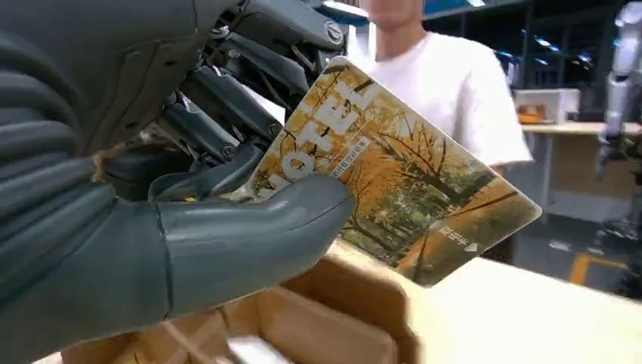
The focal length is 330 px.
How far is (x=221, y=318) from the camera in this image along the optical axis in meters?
0.20

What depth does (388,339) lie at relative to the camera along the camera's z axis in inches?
6.35

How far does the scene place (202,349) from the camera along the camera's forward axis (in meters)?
0.19

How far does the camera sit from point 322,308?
0.613 feet
